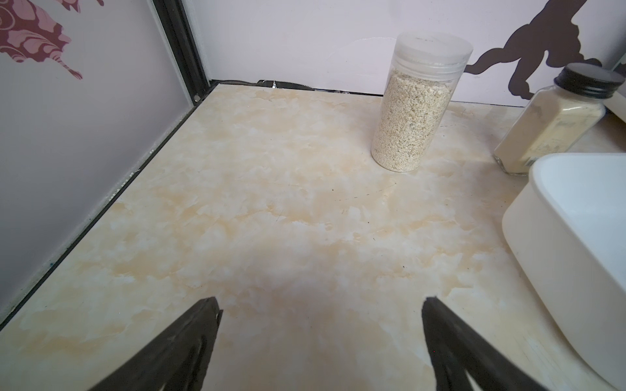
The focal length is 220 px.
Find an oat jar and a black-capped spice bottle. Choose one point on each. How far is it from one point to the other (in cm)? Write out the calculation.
Oat jar: pixel (413, 111), depth ≈ 21.0 cm
Black-capped spice bottle: pixel (555, 125), depth ≈ 21.3 cm
Gap across the image ≈ 14.1 cm
Depth gap = 21.3 - 21.0 = 0.3 cm
Distance = sqrt(gap across the image^2 + depth gap^2) = sqrt(14.1^2 + 0.3^2) = 14.1 cm
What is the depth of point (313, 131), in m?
0.31
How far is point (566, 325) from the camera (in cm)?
14.9
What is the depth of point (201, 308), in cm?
9.4
